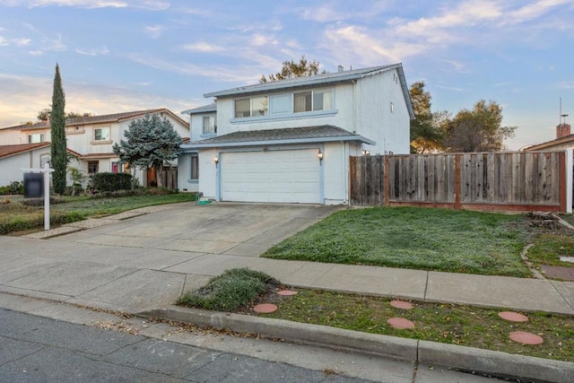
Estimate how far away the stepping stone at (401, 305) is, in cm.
508.6
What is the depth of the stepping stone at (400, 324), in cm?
444.5
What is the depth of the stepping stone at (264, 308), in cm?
503.1
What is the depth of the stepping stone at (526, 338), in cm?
399.8
